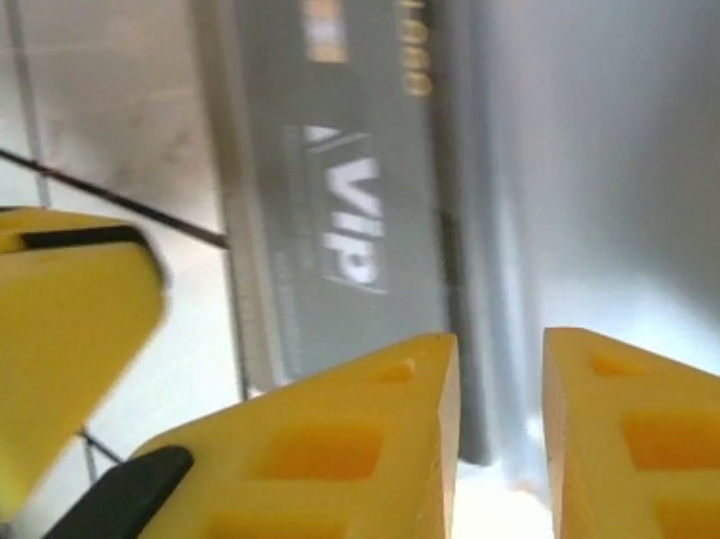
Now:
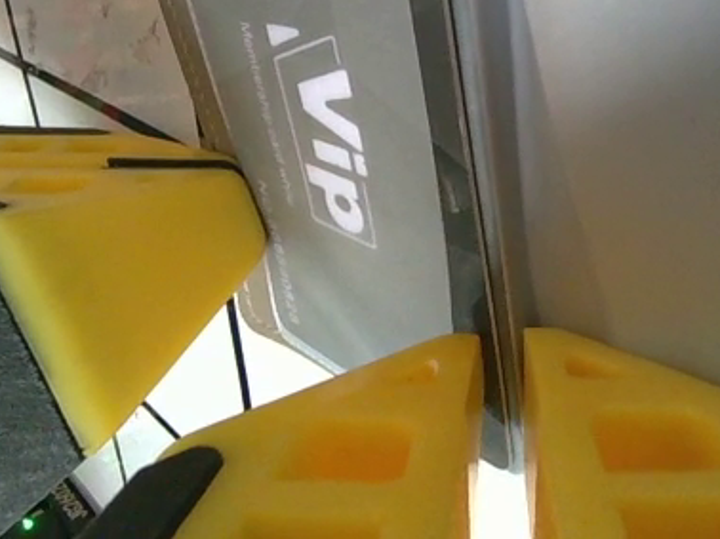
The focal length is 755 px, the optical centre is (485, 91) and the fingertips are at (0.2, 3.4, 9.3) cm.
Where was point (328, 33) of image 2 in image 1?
[362, 131]
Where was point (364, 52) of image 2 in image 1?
[389, 144]
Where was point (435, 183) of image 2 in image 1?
[435, 238]
